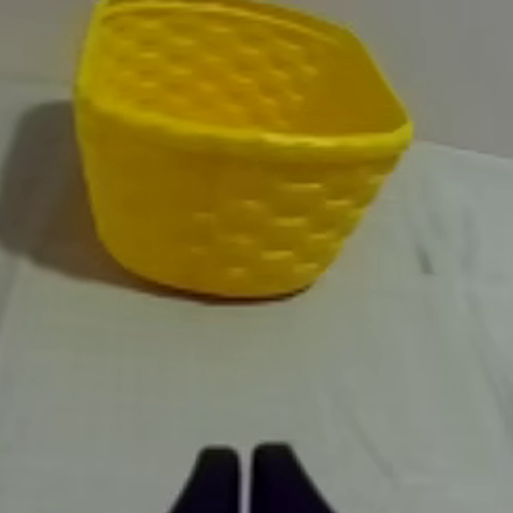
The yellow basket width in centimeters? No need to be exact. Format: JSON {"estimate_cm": 17}
